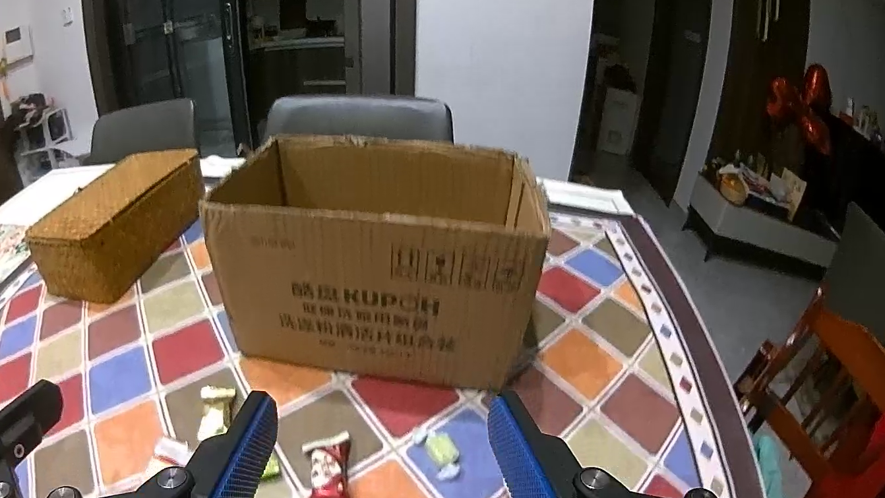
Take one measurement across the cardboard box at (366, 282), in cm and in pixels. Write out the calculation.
Physical size ~ 20.2 cm
Edge pixels: (355, 371), (386, 140)
Size in the image = sqrt((386 - 355)**2 + (371 - 140)**2) = 233 px
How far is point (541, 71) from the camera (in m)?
1.159
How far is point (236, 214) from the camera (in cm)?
24.8
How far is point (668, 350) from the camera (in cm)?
33.9
